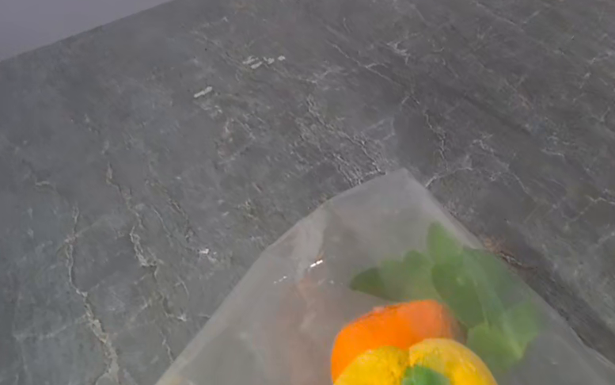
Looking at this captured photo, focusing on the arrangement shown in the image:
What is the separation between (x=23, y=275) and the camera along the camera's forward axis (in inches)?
14.89

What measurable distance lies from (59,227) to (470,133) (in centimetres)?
28.2

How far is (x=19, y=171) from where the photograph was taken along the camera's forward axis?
0.45 meters

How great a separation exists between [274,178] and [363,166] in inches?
2.42

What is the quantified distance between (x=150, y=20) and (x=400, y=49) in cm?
25.8

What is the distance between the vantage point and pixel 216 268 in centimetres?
33.9

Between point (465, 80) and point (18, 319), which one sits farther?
point (465, 80)

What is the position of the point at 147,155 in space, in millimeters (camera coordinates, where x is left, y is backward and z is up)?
(110, -429, 24)

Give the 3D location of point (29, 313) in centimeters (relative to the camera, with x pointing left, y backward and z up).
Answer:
(15.6, -35.5, -6.8)

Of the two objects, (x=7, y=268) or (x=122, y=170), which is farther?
(x=122, y=170)

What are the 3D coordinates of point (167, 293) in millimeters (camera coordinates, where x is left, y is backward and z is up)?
(77, -337, -56)

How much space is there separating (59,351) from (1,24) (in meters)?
0.41

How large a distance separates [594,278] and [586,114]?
0.425 feet

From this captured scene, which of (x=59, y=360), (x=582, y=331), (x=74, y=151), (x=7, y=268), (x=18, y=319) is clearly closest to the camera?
(x=582, y=331)

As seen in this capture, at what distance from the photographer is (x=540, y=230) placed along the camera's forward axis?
291 mm

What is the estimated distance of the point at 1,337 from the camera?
34.9cm

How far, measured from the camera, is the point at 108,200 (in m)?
0.41

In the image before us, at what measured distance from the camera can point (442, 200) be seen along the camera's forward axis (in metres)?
0.33

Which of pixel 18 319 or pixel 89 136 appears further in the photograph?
pixel 89 136

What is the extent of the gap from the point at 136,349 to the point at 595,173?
0.28 m

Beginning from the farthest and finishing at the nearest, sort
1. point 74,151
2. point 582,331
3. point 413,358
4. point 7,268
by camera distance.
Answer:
1. point 74,151
2. point 7,268
3. point 582,331
4. point 413,358

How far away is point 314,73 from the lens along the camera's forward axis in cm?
44.9

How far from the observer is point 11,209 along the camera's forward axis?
0.42m
